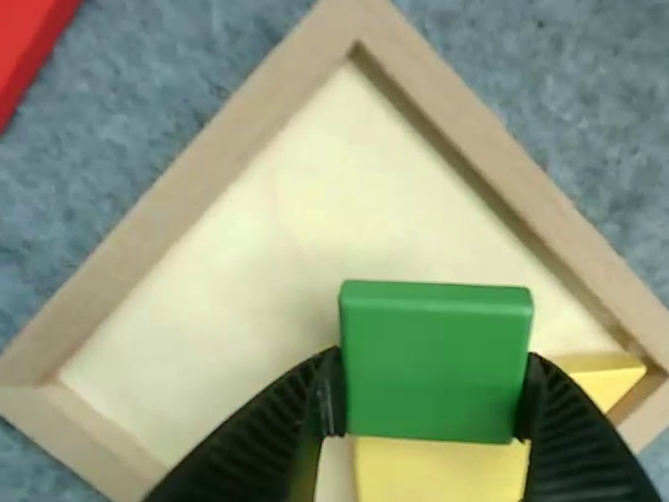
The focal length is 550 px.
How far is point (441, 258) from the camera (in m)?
0.127
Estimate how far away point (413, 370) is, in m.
0.110
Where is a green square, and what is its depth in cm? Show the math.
Pixel: (432, 351)
Opposite edges: (343, 359), (525, 365)
Apparent span = √((525 - 343)² + (365 - 359)²) = 182 px
True span ≈ 3.6 cm
Distance from the camera = focal length · true span / apparent span = 550 · 3.6 / 182 = 10.9 cm
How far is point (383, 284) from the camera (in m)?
0.107
